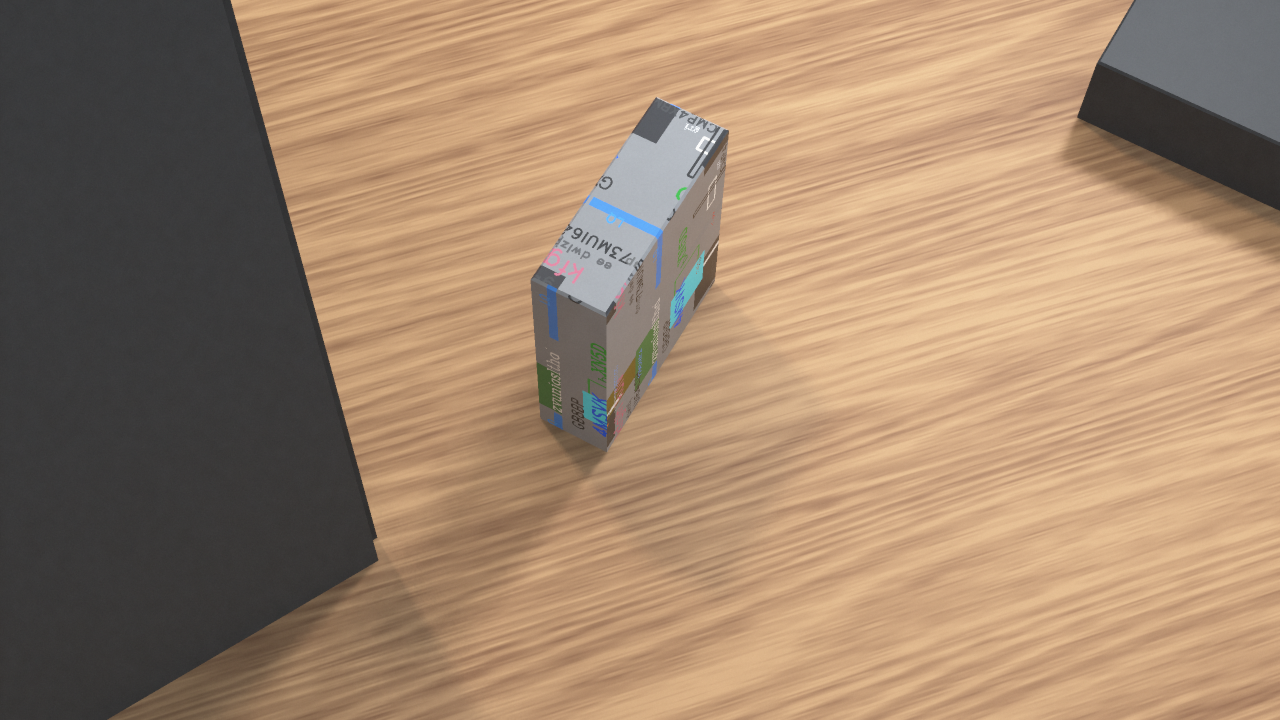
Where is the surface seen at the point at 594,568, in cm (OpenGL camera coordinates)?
(-1.4, -6.4, -58.4)

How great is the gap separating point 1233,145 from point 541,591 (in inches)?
10.86

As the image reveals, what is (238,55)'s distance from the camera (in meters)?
0.375

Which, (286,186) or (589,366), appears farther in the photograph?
(286,186)

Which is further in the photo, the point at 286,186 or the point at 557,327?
the point at 286,186

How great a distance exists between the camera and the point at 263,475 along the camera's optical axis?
0.499 meters

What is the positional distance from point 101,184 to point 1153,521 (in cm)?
35.9

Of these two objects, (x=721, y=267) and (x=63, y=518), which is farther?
(x=721, y=267)

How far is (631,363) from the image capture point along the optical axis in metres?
0.578

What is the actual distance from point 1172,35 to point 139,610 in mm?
386

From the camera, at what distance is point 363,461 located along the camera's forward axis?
1.971 ft

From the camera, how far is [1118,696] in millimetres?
567

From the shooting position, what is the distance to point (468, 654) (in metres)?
0.570

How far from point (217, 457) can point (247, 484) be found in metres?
0.022

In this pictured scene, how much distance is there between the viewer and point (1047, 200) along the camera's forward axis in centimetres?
65.1

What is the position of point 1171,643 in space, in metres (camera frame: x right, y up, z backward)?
(0.161, -0.086, -0.575)

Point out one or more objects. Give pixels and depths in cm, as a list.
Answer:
- box (628, 273): 53.3 cm

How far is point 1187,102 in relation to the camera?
24.89 inches
